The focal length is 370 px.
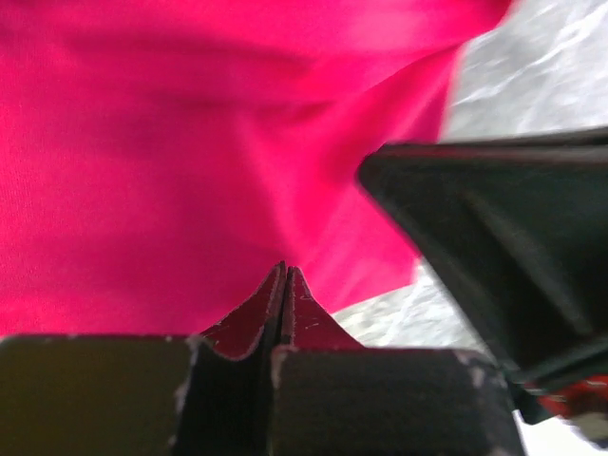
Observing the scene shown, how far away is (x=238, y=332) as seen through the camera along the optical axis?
0.268 feet

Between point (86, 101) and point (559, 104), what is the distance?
361mm

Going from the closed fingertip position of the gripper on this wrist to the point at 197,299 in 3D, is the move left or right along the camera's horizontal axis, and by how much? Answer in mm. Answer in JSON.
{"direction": "left", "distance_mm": 41}

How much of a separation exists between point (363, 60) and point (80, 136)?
0.115m

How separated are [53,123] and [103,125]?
0.045 feet

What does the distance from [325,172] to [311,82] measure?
4.2 centimetres

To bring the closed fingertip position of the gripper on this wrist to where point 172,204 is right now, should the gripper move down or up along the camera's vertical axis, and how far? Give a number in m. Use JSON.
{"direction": "up", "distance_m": 0.028}

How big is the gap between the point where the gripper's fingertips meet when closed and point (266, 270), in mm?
29

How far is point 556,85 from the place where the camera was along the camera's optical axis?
0.303 m

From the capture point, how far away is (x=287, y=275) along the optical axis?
0.130 meters

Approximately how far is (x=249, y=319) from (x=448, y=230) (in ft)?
0.212

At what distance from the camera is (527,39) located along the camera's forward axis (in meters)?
0.255

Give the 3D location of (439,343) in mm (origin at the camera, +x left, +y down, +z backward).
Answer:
(-137, 113, -371)

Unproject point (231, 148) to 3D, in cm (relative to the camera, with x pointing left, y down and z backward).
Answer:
(2.8, -3.2, -14.6)

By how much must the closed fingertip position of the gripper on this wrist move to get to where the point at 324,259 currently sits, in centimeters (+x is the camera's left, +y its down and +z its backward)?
(-1.8, -0.1, -5.8)

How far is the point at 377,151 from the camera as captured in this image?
125mm

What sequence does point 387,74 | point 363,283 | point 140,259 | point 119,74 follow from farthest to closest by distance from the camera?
point 363,283 → point 387,74 → point 140,259 → point 119,74

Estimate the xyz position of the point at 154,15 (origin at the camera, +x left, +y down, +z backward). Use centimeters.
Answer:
(4.5, -6.6, -11.2)

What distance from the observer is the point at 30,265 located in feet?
0.411

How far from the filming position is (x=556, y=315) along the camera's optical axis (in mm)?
100

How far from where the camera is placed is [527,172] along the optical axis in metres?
0.095

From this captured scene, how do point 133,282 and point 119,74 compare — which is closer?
point 119,74

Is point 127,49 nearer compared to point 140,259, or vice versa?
point 127,49

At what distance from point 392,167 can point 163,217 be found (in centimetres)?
8.7

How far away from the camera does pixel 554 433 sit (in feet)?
2.082

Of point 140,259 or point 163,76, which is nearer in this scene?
point 163,76

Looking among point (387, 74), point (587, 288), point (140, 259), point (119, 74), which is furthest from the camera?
point (387, 74)
